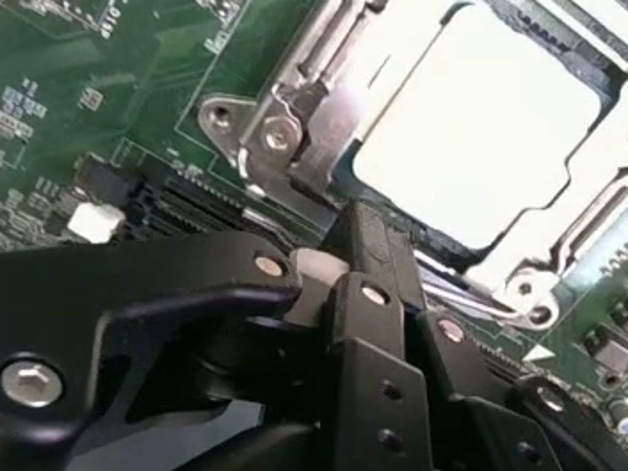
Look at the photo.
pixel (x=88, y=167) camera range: 6 in
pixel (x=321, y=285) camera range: 5 in
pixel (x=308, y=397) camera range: 4 in
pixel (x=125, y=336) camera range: 4 in
